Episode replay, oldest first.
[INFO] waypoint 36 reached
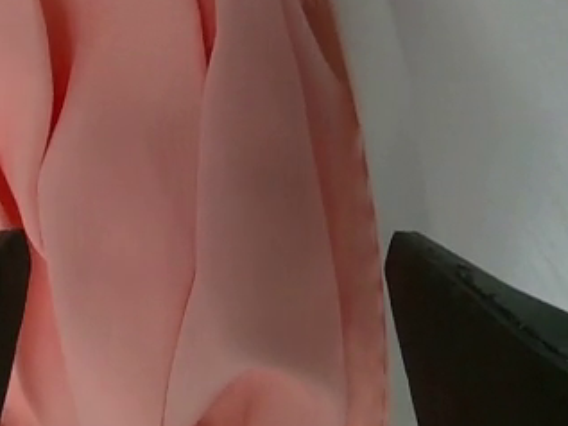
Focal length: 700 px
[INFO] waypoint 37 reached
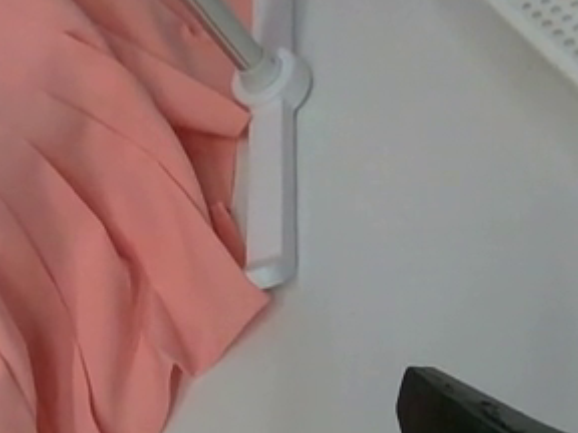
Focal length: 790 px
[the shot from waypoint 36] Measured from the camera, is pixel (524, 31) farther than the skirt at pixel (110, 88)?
Yes.
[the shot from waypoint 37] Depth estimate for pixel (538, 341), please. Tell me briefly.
I'd say 0.462 meters.
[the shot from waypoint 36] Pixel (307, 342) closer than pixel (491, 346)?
No.
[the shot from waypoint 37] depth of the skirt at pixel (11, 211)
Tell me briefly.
The camera is 0.498 meters from the skirt at pixel (11, 211).
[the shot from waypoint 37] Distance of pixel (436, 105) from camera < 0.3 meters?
No.
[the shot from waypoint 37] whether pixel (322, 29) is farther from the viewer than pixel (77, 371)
Yes.
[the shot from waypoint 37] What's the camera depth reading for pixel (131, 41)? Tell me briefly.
0.590 meters, roughly.
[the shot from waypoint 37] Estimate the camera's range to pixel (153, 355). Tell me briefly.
About 0.537 meters from the camera.
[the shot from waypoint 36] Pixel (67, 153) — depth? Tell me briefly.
0.202 meters, roughly.
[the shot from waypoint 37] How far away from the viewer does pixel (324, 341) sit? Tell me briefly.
Approximately 0.516 meters.
